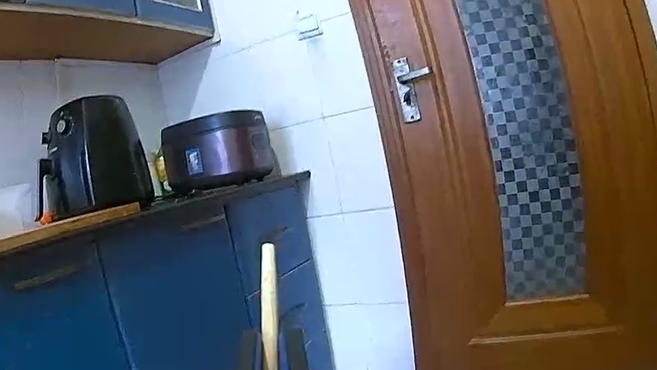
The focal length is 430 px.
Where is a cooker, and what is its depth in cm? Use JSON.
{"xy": [219, 152], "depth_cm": 113.7}
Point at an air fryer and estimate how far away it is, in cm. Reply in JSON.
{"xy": [96, 160], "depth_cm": 91.0}
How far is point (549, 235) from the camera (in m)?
0.992
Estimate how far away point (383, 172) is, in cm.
121.9
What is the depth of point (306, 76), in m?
1.272
